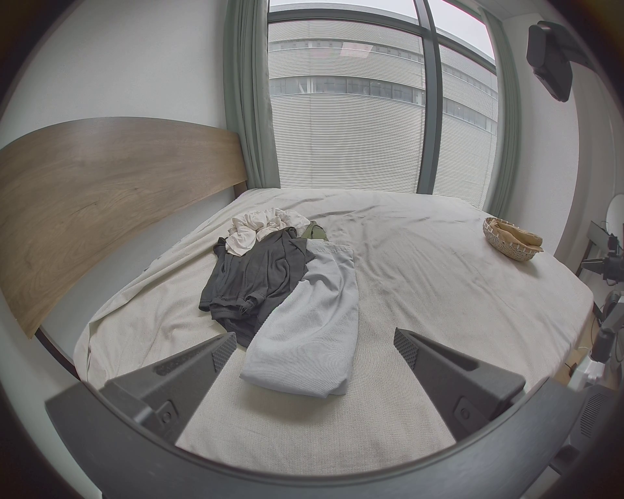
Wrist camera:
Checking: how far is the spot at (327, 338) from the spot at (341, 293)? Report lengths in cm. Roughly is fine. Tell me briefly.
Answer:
Approximately 12 cm.
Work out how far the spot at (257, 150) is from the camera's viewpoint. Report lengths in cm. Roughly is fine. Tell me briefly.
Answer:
That's 114 cm.
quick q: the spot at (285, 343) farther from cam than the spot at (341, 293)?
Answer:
No.
